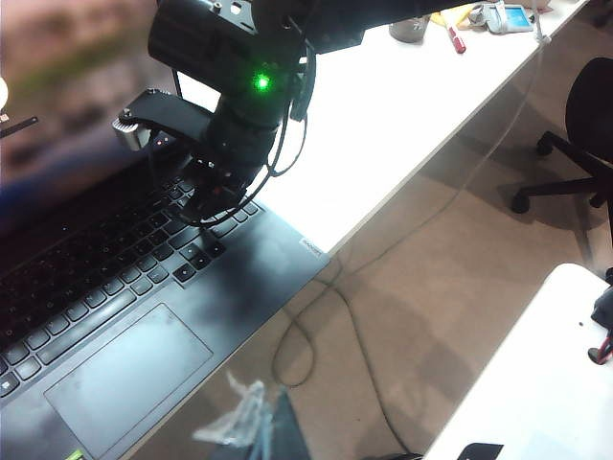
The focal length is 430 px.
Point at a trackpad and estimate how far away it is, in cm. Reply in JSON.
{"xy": [109, 393], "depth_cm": 37.0}
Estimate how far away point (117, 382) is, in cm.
37.6
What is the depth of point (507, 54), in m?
0.827
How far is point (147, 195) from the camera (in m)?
0.497
